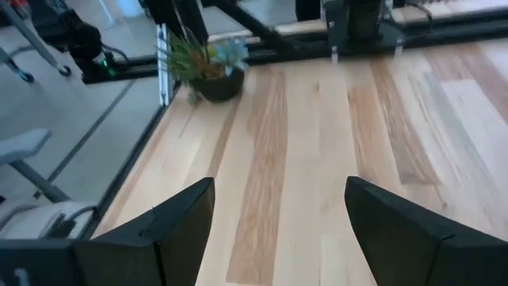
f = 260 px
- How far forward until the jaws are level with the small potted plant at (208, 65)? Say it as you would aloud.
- Thirty-two centimetres.
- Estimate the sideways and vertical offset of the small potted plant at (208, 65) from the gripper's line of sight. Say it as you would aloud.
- Nine centimetres to the left / three centimetres up.
